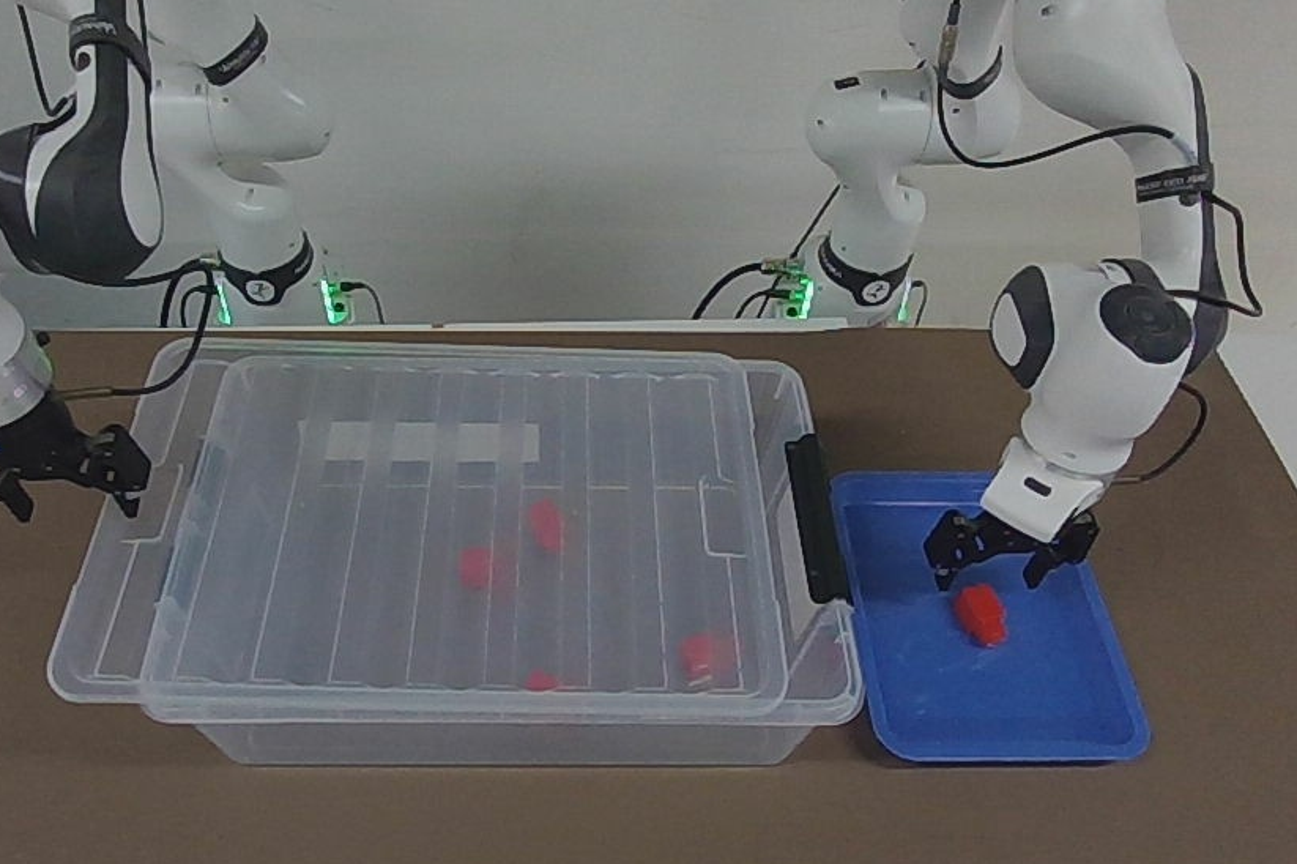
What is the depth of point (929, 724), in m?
0.939
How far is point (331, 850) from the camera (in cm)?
86.2
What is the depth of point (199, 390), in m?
0.935
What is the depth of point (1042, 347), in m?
0.784
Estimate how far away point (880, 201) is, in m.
1.197
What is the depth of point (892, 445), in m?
1.138
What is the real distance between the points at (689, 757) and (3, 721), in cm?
65.5
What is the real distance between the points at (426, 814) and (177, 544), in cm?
32.6
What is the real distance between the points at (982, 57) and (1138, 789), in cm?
76.2
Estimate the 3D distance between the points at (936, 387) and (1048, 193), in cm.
92.3
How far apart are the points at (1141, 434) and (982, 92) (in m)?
0.530
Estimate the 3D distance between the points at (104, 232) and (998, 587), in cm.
88.9
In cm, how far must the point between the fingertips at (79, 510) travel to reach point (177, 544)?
9.9
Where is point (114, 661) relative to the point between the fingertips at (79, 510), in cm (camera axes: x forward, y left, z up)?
-9.1, -7.4, -12.0
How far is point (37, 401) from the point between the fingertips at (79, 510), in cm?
17.2
